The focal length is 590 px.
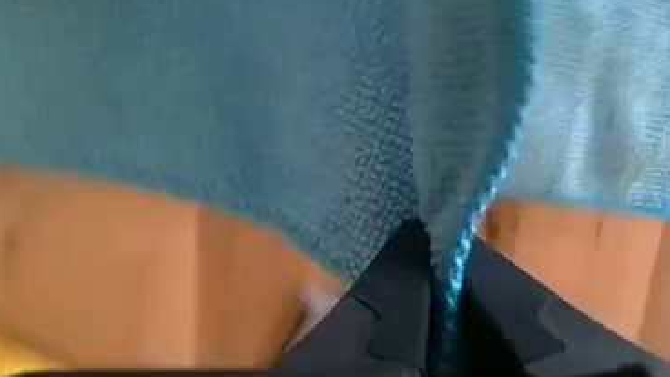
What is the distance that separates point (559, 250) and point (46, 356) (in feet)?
0.467

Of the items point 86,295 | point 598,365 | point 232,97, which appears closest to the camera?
point 598,365

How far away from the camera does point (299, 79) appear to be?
5.15 inches

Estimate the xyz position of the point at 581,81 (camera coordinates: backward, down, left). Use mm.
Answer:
(-147, -28, -64)

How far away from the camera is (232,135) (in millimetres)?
141

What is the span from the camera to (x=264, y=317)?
165 mm

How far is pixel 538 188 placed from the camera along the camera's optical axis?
0.516 ft

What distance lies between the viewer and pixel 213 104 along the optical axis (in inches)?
5.53

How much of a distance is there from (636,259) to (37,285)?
0.164 metres

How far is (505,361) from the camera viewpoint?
2.51 inches

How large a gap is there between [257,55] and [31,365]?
0.333ft

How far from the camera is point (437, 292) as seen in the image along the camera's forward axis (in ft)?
0.275

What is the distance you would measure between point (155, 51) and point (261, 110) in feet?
0.095

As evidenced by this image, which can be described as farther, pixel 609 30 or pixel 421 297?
pixel 609 30

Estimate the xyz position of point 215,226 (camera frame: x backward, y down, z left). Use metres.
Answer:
(-0.156, 0.010, 0.030)

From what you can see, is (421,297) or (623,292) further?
(623,292)

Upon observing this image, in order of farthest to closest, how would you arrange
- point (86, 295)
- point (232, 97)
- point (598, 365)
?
point (86, 295), point (232, 97), point (598, 365)

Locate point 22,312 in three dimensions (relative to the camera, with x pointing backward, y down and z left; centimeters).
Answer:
(-16.0, 3.2, 8.0)

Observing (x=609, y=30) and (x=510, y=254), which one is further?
(x=510, y=254)

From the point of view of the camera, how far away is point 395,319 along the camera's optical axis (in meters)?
0.069

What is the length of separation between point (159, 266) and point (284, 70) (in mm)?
64

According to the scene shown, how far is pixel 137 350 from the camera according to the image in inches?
6.53
